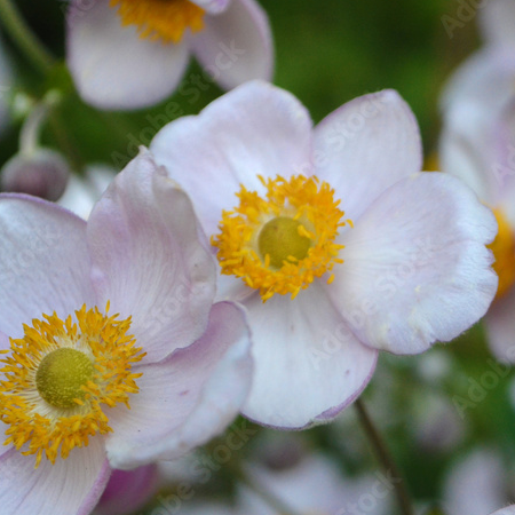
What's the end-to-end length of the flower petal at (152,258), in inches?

The estimated length of the flower petal at (152,258) is 1.1 inches.

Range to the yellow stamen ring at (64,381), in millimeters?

The yellow stamen ring at (64,381) lies at roughly 218 millimeters from the camera.

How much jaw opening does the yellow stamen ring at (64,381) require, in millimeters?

To fit around the yellow stamen ring at (64,381), the fingers should spread 20 millimeters.

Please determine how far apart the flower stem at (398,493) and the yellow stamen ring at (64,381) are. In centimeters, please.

The vector from the flower stem at (398,493) to the yellow stamen ring at (64,381) has a length of 5.2 centimeters.

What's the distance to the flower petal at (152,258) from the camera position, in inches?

In camera coordinates, the flower petal at (152,258) has a depth of 8.4 inches.

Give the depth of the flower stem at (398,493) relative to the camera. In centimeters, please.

From the viewpoint of this photo, the flower stem at (398,493) is 22.3 centimeters away.

